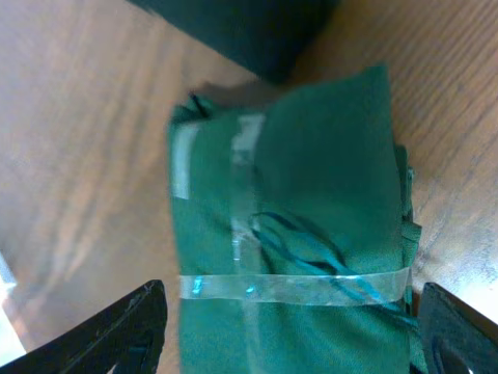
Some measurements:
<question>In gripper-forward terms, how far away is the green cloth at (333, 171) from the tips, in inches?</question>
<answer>2.1 in.</answer>
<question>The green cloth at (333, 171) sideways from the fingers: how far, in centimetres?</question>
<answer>1.6 cm right.</answer>
